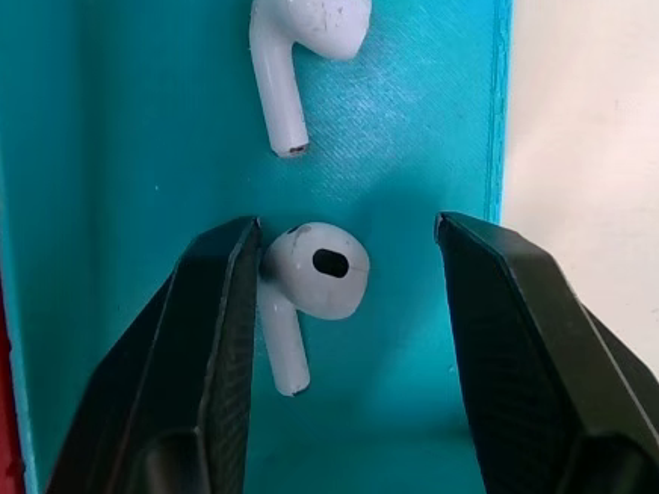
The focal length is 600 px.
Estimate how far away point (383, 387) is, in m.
0.107
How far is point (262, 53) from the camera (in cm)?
9.6
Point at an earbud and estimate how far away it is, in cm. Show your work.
Pixel: (315, 269)
Opposite edges: (267, 348), (342, 231)
Size in pixels = sqrt((342 - 267)**2 + (348 - 231)**2) = 139 px
True size ~ 2.5 cm
Distance from the camera = focal length * true size / size in pixels = 600 * 2.5 / 139 = 10.8 cm
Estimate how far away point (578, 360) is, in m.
0.062
